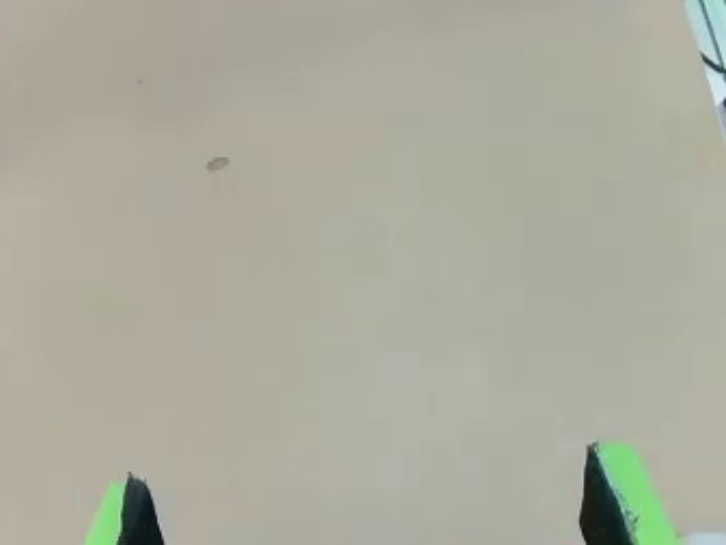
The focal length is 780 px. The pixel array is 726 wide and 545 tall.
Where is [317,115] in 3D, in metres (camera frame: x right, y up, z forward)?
(-0.031, 0.109, 0.532)

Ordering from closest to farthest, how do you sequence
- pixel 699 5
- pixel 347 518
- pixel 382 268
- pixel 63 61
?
pixel 347 518 < pixel 382 268 < pixel 63 61 < pixel 699 5

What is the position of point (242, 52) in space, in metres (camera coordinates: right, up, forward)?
(-0.088, 0.162, 0.556)

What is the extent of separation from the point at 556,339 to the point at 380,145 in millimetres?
174

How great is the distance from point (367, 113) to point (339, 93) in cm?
2.6

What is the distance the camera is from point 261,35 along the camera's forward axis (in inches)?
22.08

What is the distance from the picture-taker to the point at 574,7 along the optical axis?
1.814ft

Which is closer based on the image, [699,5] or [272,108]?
[272,108]

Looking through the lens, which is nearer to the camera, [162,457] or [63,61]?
[162,457]

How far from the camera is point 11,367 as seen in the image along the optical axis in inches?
18.97

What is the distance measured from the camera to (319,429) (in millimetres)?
458

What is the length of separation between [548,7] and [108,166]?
344mm

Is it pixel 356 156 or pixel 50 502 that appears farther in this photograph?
pixel 356 156

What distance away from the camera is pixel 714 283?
1.550 feet

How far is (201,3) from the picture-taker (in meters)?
0.577

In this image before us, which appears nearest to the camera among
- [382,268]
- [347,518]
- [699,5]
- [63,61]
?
[347,518]

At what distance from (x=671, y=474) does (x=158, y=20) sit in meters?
0.489

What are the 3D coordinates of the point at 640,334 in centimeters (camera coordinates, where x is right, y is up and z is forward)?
(17.3, -3.9, 46.5)

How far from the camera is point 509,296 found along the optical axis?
478 millimetres

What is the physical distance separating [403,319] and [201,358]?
0.419 ft

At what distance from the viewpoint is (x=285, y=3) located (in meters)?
0.570

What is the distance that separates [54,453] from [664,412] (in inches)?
14.95

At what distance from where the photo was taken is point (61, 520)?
1.462 ft
